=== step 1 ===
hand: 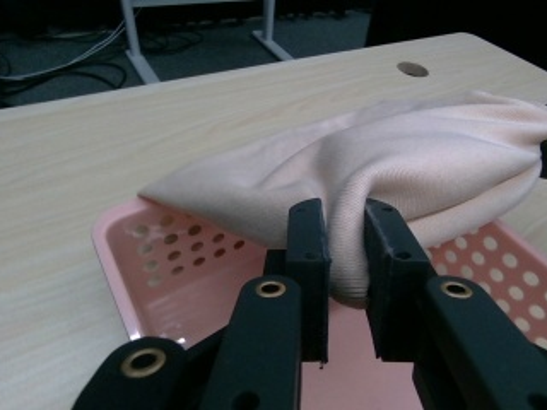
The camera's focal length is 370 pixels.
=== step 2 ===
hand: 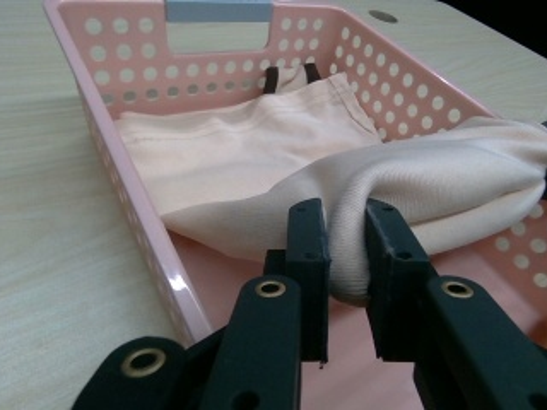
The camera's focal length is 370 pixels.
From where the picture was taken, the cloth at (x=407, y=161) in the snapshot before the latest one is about 11 cm away.
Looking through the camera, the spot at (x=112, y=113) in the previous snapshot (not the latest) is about 41 cm away.
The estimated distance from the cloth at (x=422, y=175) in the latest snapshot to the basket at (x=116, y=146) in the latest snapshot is 11 cm.
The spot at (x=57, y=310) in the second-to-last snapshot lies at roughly 25 cm from the camera.
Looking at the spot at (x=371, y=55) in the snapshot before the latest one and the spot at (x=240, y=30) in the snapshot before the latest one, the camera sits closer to the spot at (x=371, y=55) in the snapshot before the latest one.
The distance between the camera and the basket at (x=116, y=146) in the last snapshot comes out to 14 cm.
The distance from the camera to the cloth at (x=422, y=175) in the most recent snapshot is 10 cm.
